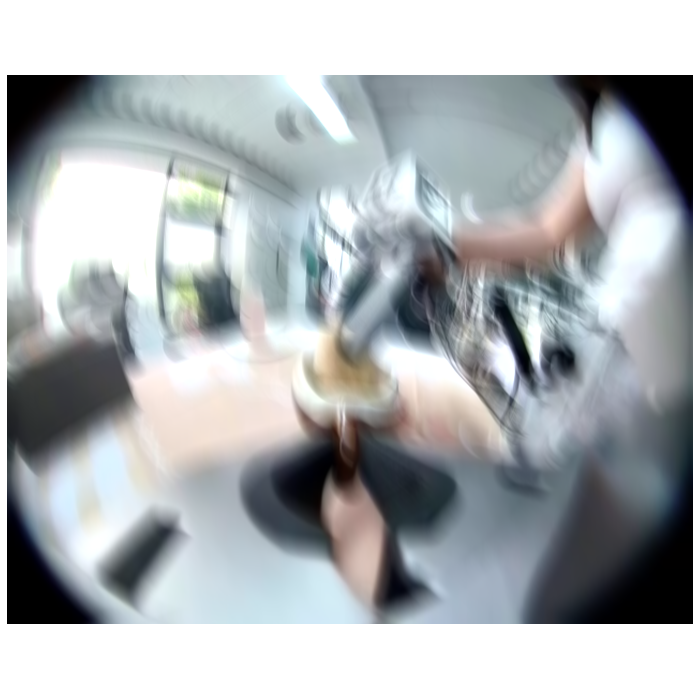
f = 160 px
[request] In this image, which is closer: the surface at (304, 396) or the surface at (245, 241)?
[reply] The surface at (304, 396)
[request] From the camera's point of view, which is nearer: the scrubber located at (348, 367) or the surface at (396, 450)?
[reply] The surface at (396, 450)
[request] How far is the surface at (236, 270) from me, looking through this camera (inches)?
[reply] 73.3 in
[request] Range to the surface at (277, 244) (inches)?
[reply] 82.5 in
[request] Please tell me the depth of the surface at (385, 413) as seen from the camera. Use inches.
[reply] 4.8 in
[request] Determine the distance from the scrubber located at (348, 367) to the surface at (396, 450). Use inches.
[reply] 3.1 in
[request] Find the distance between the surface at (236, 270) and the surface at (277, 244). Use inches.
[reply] 28.5 in
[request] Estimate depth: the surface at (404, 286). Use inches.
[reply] 4.8 in
